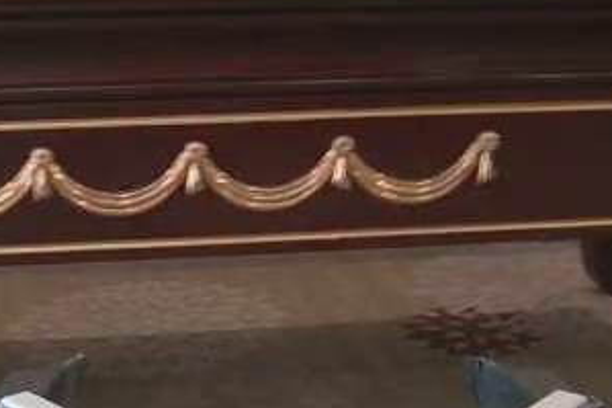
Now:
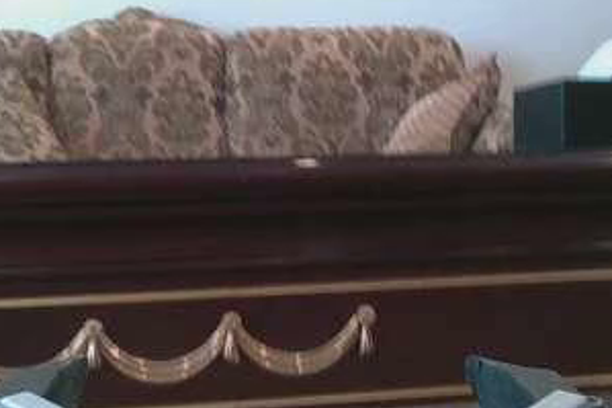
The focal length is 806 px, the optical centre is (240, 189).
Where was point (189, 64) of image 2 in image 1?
out of view
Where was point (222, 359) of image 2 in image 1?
[332, 186]
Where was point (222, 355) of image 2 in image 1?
[332, 182]
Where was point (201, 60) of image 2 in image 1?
out of view
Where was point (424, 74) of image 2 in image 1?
out of view
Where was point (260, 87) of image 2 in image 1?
out of view
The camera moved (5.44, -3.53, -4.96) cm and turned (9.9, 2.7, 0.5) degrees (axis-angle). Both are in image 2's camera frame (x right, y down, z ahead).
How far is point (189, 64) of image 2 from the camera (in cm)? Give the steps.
Same point in image 1: out of view, so can't triangulate
Depth by eye ≈ 244.1 cm
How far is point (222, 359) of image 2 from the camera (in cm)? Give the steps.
Same point in image 1: (332, 186)
Lens distortion: small
Without the rotation = (332, 186) rotated by (-9.9, -2.7, -0.5) degrees = (295, 326)
Parallax in x = 295 - 222 = 73 px
Pixels from centre = 295 - 240 = 55 px
Depth = (focal length * move right - pixels from centre * move ahead) / parallax = (806 * 5.44 - 55 * (-4.96)) / 73 = (4384.64 - (-272.8)) / 73 = 4657.44 / 73 = 63.8 cm
